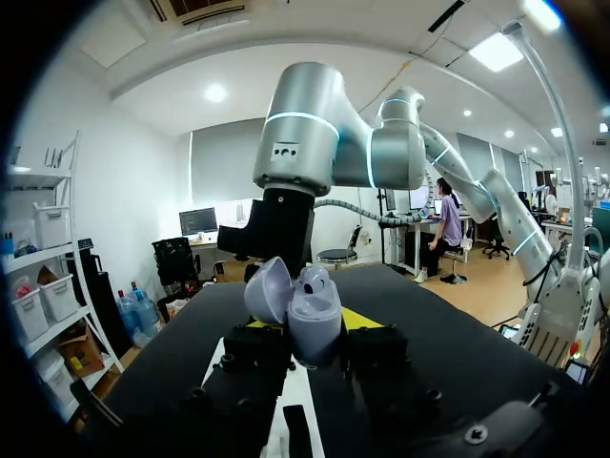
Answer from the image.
Range to pixel 192,256?
A: 182 cm B: 313 cm C: 106 cm
A
Let me check the distance from pixel 380,87 to pixel 192,256.
A: 297 cm B: 630 cm
A
Compared to pixel 230,361, how much farther from the lens is pixel 191,93?
A: 57 cm B: 91 cm C: 147 cm D: 236 cm
C
From this vantage point, how far off is pixel 194,147?
A: 132 cm B: 502 cm C: 258 cm
C
Not the pixel distance, the real one: how far is pixel 443,125 from pixel 194,147?
A: 202 cm B: 93 cm C: 440 cm D: 43 cm
C
